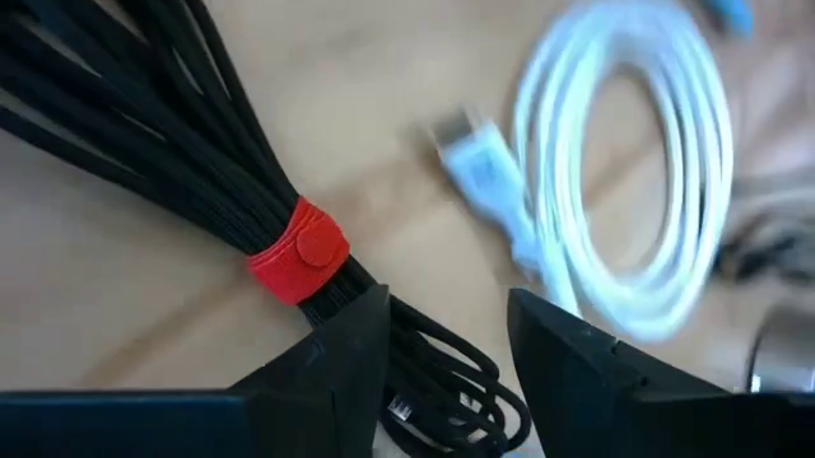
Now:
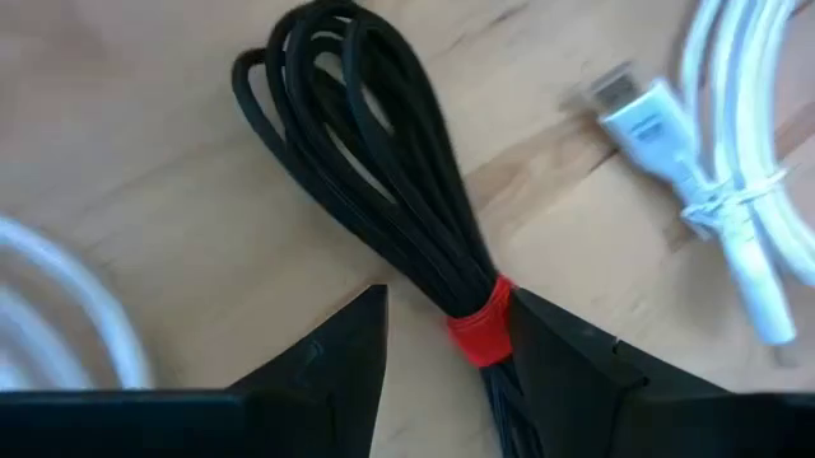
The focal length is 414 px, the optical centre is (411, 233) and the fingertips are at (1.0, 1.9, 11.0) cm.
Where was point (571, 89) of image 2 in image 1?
[414, 124]
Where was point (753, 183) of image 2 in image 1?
[567, 227]
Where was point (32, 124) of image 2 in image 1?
out of view
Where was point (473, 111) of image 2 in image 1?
[314, 131]
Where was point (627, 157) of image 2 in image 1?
[465, 196]
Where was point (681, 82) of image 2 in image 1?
[514, 135]
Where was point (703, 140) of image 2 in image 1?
[530, 188]
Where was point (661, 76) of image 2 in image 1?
[495, 126]
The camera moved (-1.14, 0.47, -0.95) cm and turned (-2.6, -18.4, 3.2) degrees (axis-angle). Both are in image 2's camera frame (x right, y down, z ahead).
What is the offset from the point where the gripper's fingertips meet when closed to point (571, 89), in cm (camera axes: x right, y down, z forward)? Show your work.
Same point in image 1: (414, 124)
Lens distortion: small
Corrected for the turn = (414, 124) rotated by (2.6, 18.4, -3.2) degrees = (546, 93)
Shift in x = 546 - 571 = -25 px
Pixels from centre = 546 - 411 = 135 px
Depth = (focal length × move right - pixels from centre × move ahead) / shift = (414 × (-1.14) - 135 × (-0.95)) / (-25) = (-471.96 - (-128.25)) / (-25) = -343.71 / (-25) = 13.7 cm
Right of the camera = (x - centre x) × depth / focal length = (571 - 411) × 13.7 / 414 = 5.3 cm
Down from the camera = (y - centre y) × depth / focal length = (89 - 233) × 13.7 / 414 = -4.8 cm
Offset = (right, down, depth) - fingertips = (5.3, -4.8, 13.7) - (1.0, 1.9, 11.0) = (4.3, -6.7, 2.7) cm
Between the fingers? no
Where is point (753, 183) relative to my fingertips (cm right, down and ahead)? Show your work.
Same point in image 1: (567, 227)
Lens distortion: small, but the point shifts too little to triangulate reliably
Depth by eye ≈ 13.3 cm
Right of the camera = (x - centre x) × depth / focal length = (753 - 411) × 13.3 / 414 = 11.0 cm
Down from the camera = (y - centre y) × depth / focal length = (183 - 233) × 13.3 / 414 = -1.6 cm
Offset = (right, down, depth) - fingertips = (11.0, -1.6, 13.3) - (1.0, 1.9, 11.0) = (10.0, -3.5, 2.3) cm
Between the fingers? no
